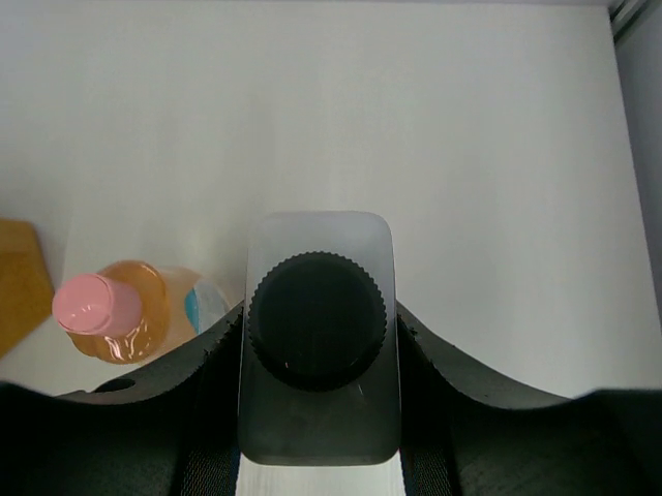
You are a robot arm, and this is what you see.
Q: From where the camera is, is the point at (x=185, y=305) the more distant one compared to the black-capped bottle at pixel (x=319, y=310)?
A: yes
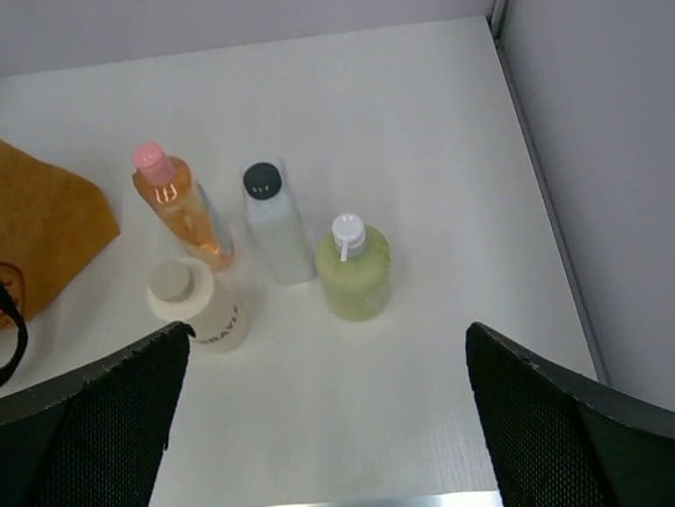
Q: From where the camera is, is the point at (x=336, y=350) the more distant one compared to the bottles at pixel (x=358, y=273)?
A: yes
